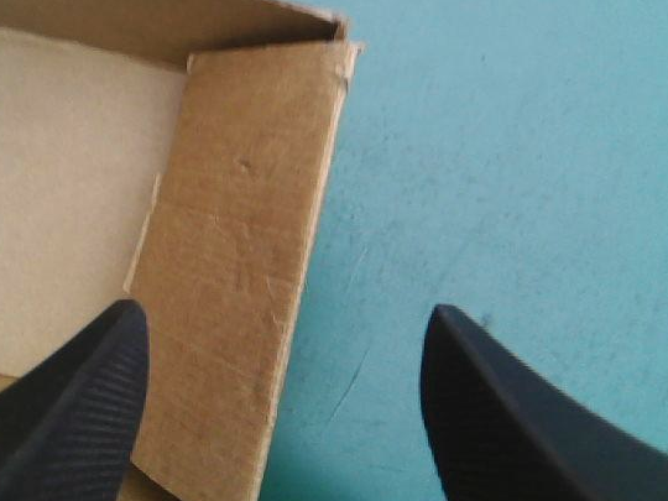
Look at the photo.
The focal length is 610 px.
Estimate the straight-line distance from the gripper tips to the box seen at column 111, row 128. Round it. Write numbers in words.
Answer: twenty-two centimetres
